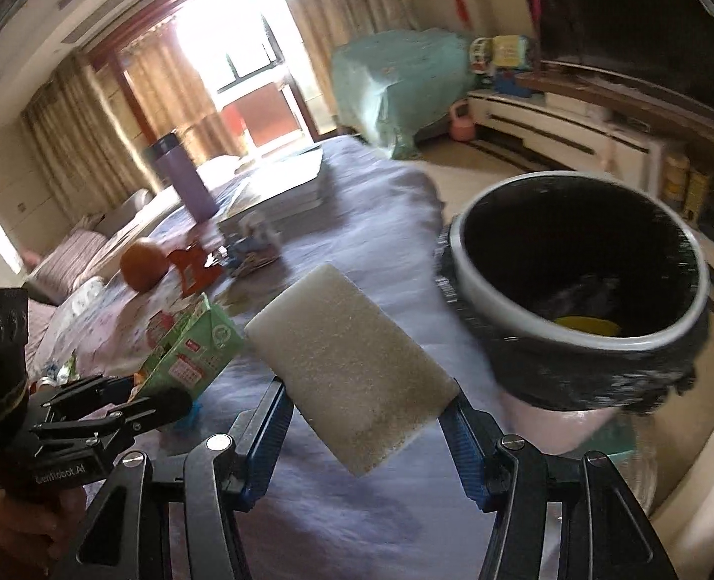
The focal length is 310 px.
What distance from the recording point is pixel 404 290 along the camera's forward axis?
20.6 centimetres

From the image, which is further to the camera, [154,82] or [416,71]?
[154,82]

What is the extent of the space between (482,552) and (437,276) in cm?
16.6

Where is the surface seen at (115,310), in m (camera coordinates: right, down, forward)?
(-0.410, 0.030, 0.405)

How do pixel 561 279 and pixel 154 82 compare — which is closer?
pixel 561 279

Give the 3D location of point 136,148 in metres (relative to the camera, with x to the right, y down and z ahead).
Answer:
(-1.790, -1.172, 1.836)

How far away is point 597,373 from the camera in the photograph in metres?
0.11

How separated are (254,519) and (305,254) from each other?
0.22m

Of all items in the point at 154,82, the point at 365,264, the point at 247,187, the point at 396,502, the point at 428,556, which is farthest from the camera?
the point at 154,82

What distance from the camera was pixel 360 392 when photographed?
0.10m

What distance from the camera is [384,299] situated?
20.6 centimetres

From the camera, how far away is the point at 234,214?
1.261 ft

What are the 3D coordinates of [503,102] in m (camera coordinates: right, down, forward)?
(0.688, -0.902, 1.149)

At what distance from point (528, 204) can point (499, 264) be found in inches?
2.54

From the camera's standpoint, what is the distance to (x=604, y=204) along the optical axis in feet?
0.66

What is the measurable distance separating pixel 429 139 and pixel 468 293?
184.8 cm

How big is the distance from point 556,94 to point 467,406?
1322mm

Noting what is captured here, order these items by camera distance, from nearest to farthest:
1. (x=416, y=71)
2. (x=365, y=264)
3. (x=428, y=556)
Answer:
1. (x=428, y=556)
2. (x=365, y=264)
3. (x=416, y=71)

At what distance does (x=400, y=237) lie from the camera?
9.89 inches

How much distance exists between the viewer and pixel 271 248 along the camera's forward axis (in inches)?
11.89

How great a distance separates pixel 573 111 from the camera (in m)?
0.82

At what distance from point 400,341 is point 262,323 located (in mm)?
52

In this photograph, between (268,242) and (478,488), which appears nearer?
(478,488)
